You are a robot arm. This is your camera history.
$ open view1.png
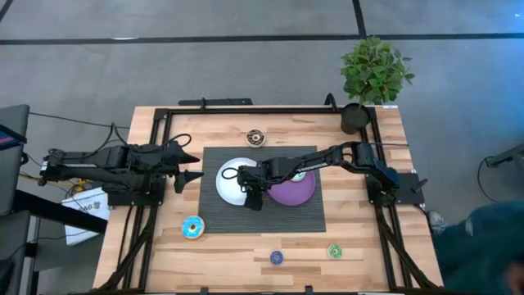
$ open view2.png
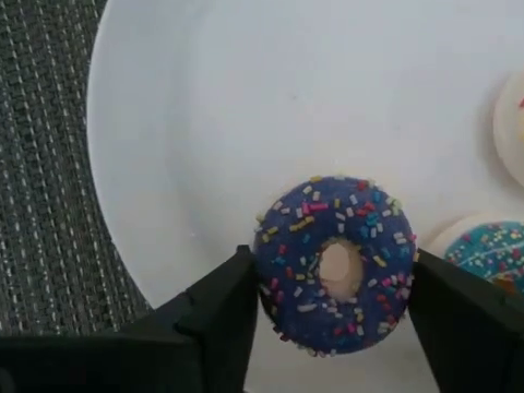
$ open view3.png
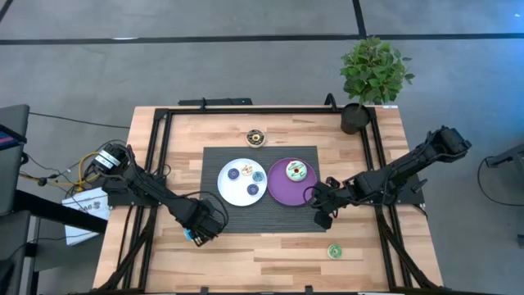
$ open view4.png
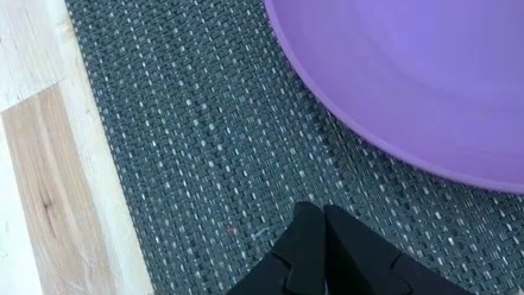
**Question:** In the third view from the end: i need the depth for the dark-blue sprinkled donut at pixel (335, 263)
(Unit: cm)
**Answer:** 9.2

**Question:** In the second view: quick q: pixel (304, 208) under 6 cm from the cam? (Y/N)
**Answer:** N

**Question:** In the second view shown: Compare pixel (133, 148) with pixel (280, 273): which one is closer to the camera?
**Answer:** pixel (280, 273)

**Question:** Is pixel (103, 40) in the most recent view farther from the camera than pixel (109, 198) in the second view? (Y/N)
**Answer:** Y

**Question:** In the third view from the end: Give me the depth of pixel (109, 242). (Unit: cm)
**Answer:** 13.9

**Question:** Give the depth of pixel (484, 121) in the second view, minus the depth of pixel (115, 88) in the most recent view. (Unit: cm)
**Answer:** -8.1

